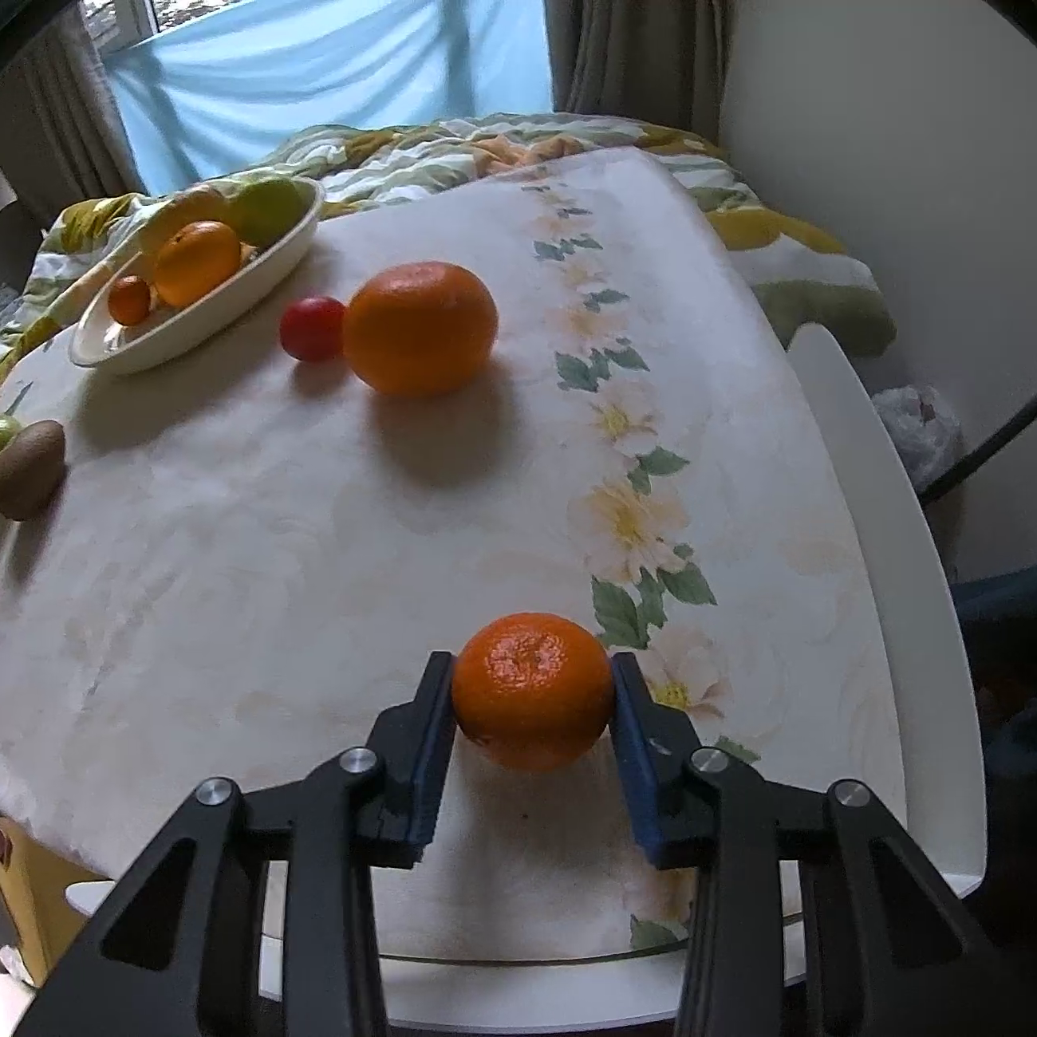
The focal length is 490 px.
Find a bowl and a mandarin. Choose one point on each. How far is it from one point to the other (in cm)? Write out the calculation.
Bowl: pixel (199, 323), depth ≈ 19.0 cm
Mandarin: pixel (532, 694), depth ≈ 9.7 cm
Gap across the image ≈ 22.2 cm
Depth gap = 19.0 − 9.7 = 9.3 cm
Distance = √(gap across the image² + depth gap²) = √(22.2² + 9.3²) = 24.1 cm
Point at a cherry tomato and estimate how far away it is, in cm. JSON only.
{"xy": [312, 327], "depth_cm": 18.1}
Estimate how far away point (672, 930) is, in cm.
9.3
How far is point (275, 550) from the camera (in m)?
0.156
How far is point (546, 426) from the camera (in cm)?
17.3
